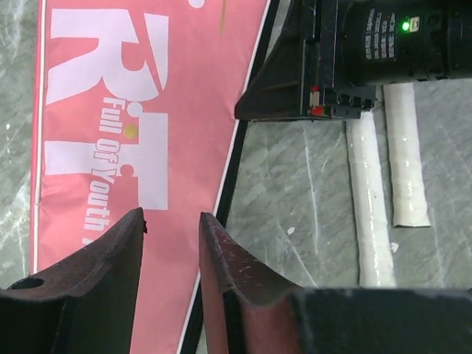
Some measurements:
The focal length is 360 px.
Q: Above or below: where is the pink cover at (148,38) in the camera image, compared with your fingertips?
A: Above
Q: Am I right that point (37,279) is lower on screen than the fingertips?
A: Yes
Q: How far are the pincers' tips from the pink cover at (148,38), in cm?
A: About 21.8 cm
